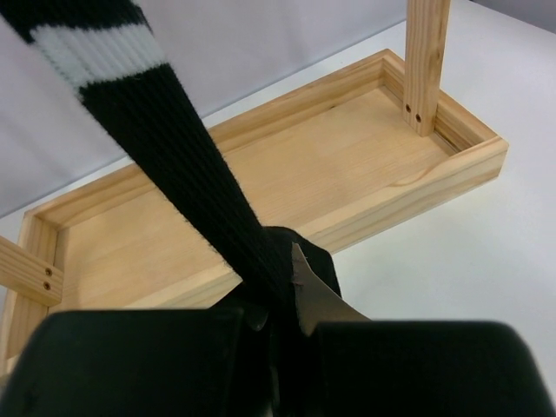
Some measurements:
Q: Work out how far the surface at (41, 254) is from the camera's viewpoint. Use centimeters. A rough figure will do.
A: 45
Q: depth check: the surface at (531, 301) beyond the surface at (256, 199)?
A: no
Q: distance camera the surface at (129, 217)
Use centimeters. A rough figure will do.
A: 48
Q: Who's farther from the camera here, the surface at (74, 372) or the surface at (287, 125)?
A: surface at (287, 125)
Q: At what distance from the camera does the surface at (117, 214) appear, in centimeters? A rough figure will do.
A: 49
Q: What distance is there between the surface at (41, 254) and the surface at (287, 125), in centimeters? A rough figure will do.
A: 38
